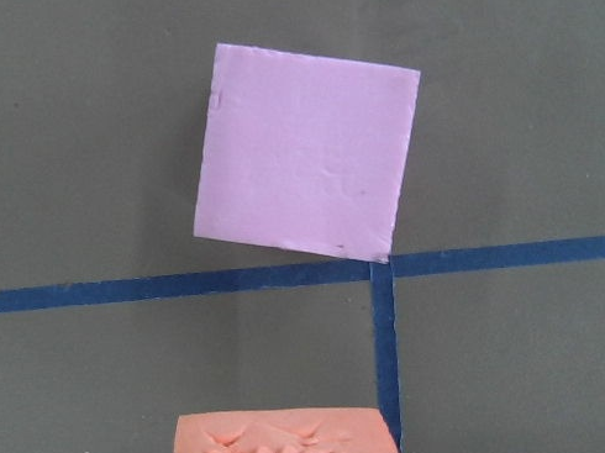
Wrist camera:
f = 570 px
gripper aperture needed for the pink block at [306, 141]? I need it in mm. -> 61 mm.
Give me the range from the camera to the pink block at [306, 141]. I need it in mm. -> 174 mm.
